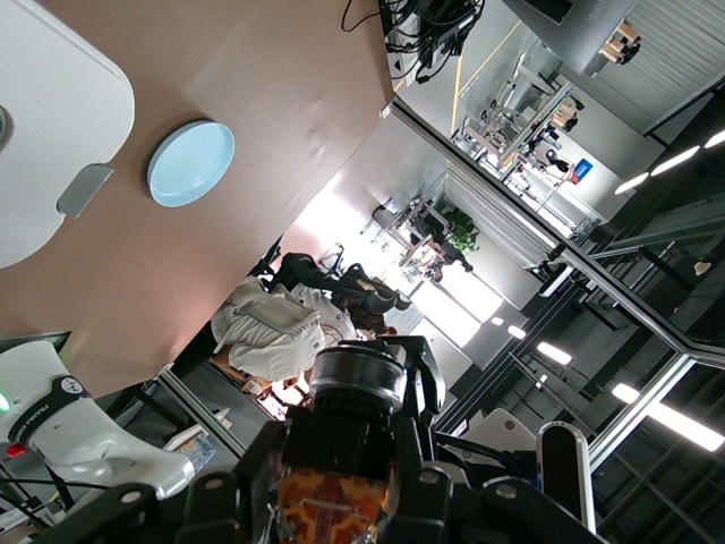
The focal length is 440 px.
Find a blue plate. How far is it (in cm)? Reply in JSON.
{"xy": [193, 159], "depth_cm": 82.5}
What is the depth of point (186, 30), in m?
0.615
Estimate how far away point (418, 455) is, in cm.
13.3
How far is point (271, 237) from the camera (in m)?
1.461
